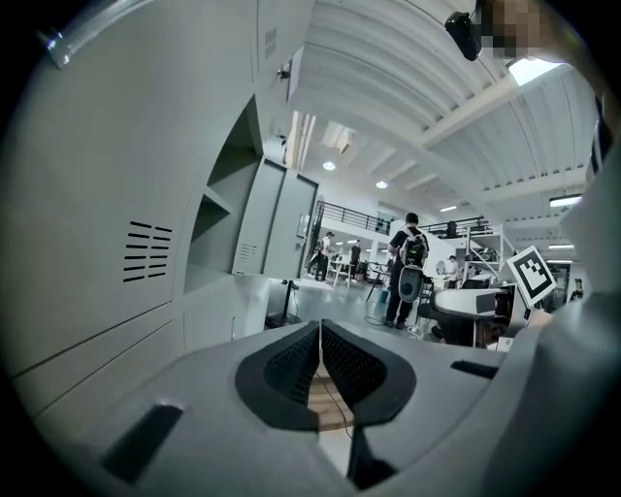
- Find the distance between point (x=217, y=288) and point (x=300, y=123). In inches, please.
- The distance is about 206.0 in.
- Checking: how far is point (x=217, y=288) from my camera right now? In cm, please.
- Approximately 32.2 cm.
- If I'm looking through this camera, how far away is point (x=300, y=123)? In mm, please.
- Estimated at 3680 mm.
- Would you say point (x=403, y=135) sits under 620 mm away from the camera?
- no
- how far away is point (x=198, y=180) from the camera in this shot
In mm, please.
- Roughly 170 mm from the viewpoint.
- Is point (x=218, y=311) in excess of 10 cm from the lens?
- yes
